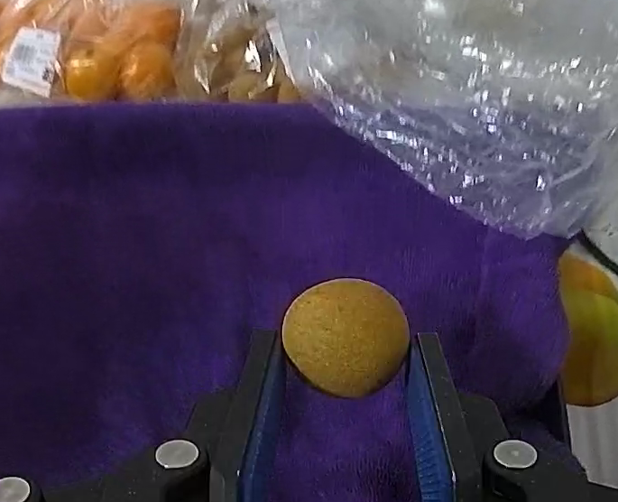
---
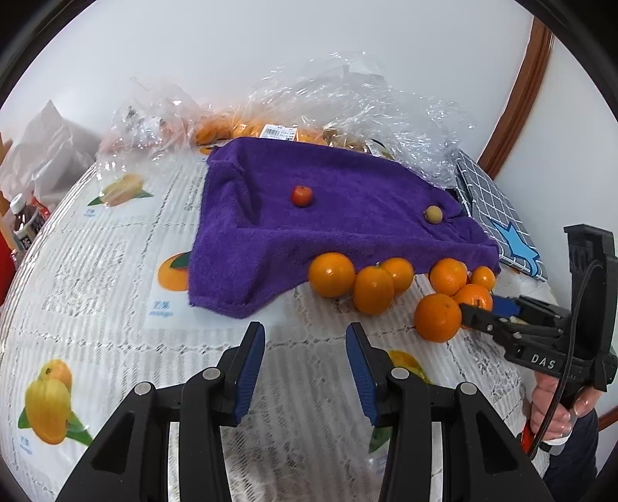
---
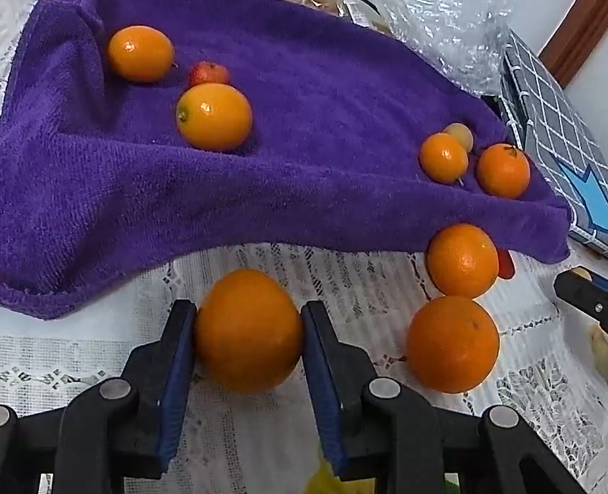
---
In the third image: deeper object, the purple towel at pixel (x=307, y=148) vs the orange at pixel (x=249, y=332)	the purple towel
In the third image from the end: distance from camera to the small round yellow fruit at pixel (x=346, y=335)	11.0 cm
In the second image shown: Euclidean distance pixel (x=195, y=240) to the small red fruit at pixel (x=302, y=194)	11.6 cm
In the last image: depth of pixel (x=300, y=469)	11.7 cm
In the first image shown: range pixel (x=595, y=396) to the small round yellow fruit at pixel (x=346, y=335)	11.1 cm
